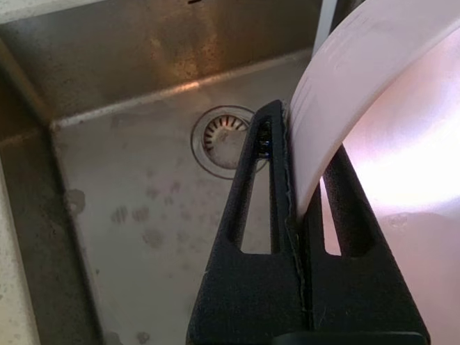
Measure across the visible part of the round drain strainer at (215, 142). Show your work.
Actual size ≈ 9.6 cm
Edge pixels: (207, 171), (227, 106)
Apparent size = √((227 - 207)² + (171 - 106)²) = 68 px
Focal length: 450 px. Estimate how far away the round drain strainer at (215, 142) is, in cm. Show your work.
Depth = focal length · actual size / apparent size = 450 · 9.6 / 68 = 63.5 cm
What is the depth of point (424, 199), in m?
0.176
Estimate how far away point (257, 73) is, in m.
0.657
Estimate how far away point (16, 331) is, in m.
0.327
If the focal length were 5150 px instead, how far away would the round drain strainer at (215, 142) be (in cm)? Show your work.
Depth = focal length · actual size / apparent size = 5150 · 9.6 / 68 = 727.1 cm
